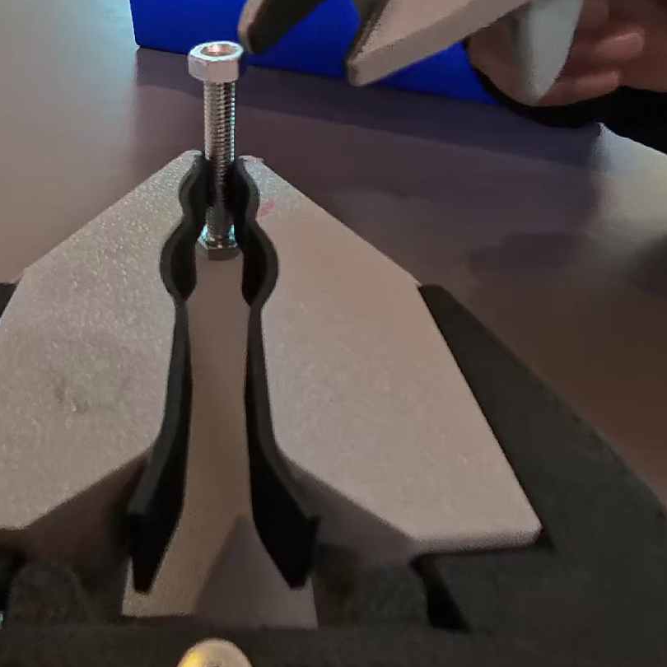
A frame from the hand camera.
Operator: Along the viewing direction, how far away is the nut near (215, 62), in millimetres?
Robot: It's 113 mm away.
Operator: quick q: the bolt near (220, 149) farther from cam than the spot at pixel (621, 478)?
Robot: yep
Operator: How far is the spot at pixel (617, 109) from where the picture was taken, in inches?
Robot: About 10.5 in from the camera.
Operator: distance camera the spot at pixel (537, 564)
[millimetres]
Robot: About 70 mm from the camera.
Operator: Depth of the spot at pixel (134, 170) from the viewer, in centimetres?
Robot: It's roughly 28.3 cm from the lens.
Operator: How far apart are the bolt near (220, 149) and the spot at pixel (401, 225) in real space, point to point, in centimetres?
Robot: About 16.8 cm.
